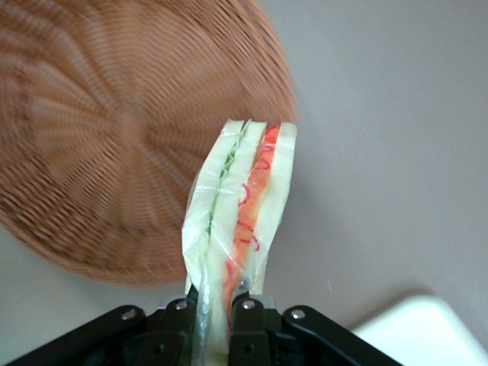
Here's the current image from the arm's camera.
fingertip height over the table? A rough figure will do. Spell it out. fifteen centimetres
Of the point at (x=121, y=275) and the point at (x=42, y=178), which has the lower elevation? the point at (x=42, y=178)
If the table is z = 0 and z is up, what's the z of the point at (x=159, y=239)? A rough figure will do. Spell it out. two centimetres
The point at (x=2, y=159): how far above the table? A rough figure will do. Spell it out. four centimetres
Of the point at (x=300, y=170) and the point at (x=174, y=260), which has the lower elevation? the point at (x=300, y=170)
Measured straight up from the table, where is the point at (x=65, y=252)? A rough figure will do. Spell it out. five centimetres
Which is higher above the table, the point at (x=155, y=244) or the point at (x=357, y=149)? the point at (x=155, y=244)
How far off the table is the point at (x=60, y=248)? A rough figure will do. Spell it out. five centimetres
